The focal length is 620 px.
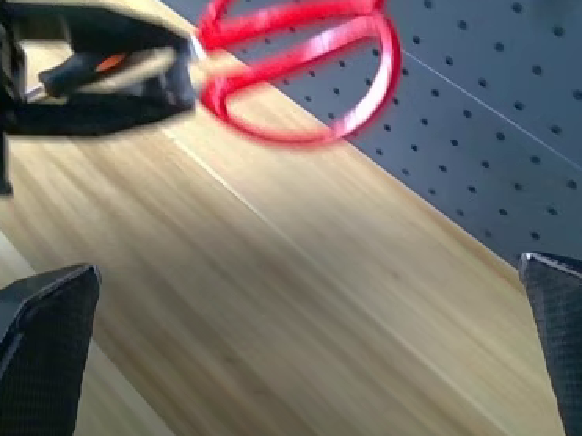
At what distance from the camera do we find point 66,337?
0.085m

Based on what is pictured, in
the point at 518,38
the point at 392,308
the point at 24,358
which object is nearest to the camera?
the point at 24,358

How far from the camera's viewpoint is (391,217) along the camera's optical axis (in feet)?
1.437

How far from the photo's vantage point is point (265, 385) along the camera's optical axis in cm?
35.6

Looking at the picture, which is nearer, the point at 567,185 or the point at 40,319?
the point at 40,319

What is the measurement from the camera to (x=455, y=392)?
14.34 inches

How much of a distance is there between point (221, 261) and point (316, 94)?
156 millimetres

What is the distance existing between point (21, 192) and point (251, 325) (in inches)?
7.38

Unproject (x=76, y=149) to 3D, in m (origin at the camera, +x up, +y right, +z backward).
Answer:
(0.050, -0.156, -0.447)

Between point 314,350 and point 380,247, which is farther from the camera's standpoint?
point 380,247

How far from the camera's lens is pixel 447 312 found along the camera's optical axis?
0.395 meters

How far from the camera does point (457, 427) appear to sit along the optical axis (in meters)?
0.352

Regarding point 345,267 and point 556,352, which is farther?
point 345,267

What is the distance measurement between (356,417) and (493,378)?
87 mm

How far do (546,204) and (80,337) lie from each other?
0.340 meters

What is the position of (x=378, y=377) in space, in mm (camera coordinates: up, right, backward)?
(-93, 52, -365)

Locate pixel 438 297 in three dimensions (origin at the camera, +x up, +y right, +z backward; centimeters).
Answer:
(-5.1, 9.5, -40.2)

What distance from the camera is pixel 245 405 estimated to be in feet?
1.140

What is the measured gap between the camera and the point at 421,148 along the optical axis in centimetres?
42.7

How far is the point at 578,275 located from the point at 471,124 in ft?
1.030

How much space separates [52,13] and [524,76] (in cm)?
24.0

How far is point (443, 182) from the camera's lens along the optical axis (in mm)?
429

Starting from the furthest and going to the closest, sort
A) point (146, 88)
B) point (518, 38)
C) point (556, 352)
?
point (518, 38), point (146, 88), point (556, 352)
